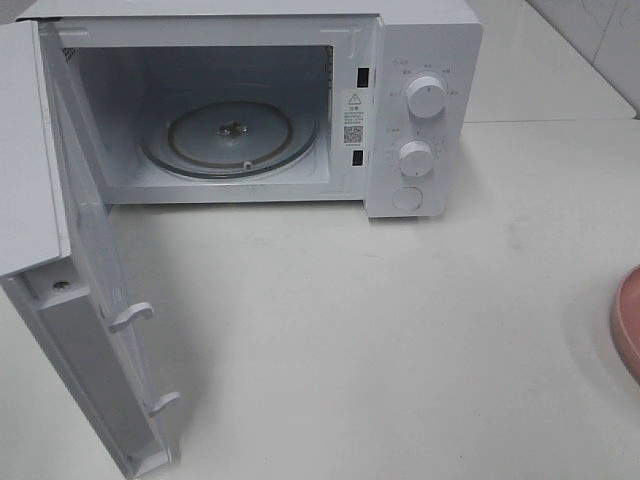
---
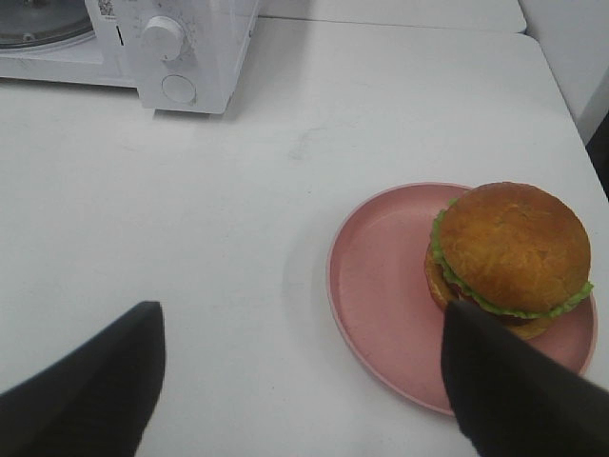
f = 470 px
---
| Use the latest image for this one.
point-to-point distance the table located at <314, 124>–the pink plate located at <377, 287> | 22 cm |
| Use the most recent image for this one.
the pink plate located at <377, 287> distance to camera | 39 cm |
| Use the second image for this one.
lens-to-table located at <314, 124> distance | 54 cm |
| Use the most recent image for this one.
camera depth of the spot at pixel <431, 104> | 56 cm |
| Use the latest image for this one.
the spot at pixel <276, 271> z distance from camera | 41 cm |
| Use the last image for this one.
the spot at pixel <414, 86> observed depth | 58 cm |
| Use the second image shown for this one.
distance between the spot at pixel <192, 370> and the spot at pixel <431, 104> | 40 cm |
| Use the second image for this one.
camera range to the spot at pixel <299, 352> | 36 cm |
